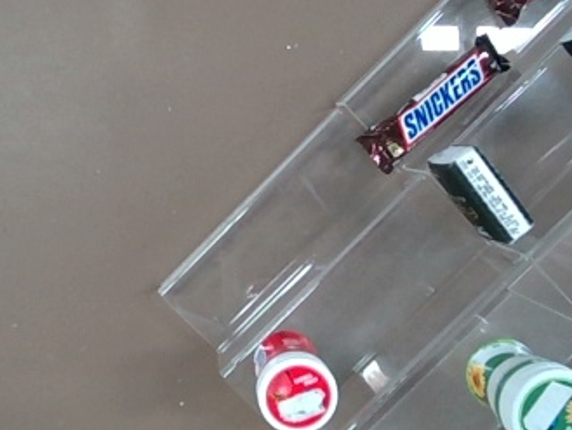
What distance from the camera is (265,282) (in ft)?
2.057

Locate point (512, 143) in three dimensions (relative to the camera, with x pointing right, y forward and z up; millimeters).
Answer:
(196, 628, 63)

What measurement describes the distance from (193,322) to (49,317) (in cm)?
13.1

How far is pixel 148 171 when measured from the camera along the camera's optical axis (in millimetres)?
605

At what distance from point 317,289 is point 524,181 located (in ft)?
0.665

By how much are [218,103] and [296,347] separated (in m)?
0.254

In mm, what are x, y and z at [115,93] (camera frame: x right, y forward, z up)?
(-150, 596, 108)

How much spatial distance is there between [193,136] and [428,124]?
0.659ft

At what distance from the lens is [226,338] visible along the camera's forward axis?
0.620 meters

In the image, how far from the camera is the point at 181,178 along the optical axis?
0.609 metres

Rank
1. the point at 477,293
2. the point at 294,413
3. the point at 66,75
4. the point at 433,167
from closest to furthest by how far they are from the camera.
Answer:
1. the point at 294,413
2. the point at 433,167
3. the point at 66,75
4. the point at 477,293

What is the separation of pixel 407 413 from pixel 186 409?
20.1 cm

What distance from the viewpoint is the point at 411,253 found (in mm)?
632

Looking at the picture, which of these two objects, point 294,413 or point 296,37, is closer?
point 294,413

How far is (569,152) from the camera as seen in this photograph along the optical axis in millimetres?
631

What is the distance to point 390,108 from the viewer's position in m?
0.618

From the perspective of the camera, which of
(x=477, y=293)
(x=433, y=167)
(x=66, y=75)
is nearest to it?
(x=433, y=167)

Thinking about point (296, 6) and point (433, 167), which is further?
point (296, 6)

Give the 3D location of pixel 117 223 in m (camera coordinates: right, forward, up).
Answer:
(-0.150, 0.605, -0.008)

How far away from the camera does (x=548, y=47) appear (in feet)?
2.011

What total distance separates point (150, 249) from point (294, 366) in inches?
9.34

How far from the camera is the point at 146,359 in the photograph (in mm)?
617
